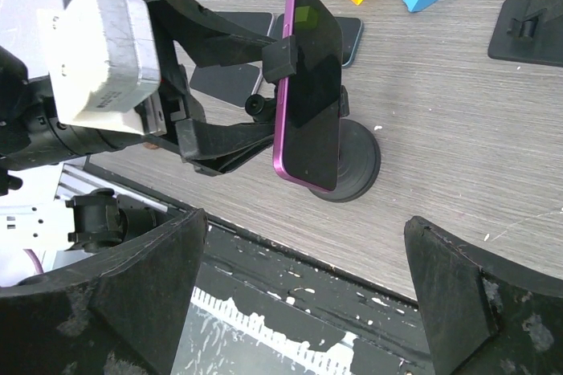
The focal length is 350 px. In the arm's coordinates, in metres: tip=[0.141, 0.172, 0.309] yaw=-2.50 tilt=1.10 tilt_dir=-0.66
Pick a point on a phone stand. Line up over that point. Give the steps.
Phone stand: pixel (562, 15)
Where the gripper would land: (423, 231)
Gap right in the image ~ 0.138 m
Gap up in the image ~ 0.184 m
Image right, in the arm's axes = (cos(yaw), sin(yaw)) = (cos(-2.50), sin(-2.50)) = (-0.801, -0.598)
Image up, in the arm's axes = (-sin(yaw), cos(yaw)) = (0.598, -0.801)
Move = gap right * image right + gap up * image up = 0.138 * (-0.801, -0.598) + 0.184 * (0.598, -0.801) = (-0.001, -0.230) m
Target = tip + move = (0.141, 0.172) + (-0.001, -0.230) = (0.140, -0.058) m
Distance to move = sqrt((-0.001)**2 + (-0.230)**2) = 0.230 m
Lined up already (within 0.02 m)? 0.230 >= 0.02, so no
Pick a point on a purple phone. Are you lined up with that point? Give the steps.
Purple phone: pixel (309, 90)
Where the gripper would land: (423, 231)
Gap right in the image ~ -0.037 m
Gap up in the image ~ 0.096 m
Image right, in the arm's axes = (cos(yaw), sin(yaw)) = (cos(-2.50), sin(-2.50)) = (-0.801, -0.598)
Image up, in the arm's axes = (-sin(yaw), cos(yaw)) = (0.598, -0.801)
Move = gap right * image right + gap up * image up = -0.037 * (-0.801, -0.598) + 0.096 * (0.598, -0.801) = (0.087, -0.055) m
Target = tip + move = (0.141, 0.172) + (0.087, -0.055) = (0.228, 0.117) m
Distance to move = sqrt(0.087**2 + (-0.055)**2) = 0.103 m
Lined up (within 0.02 m)? 0.103 >= 0.02, so no
